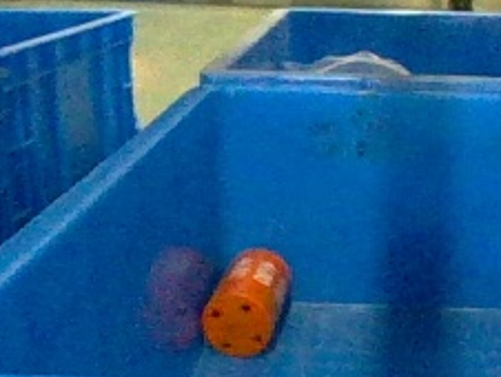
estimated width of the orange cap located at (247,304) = 4.3 centimetres
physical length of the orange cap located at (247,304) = 7.4 centimetres
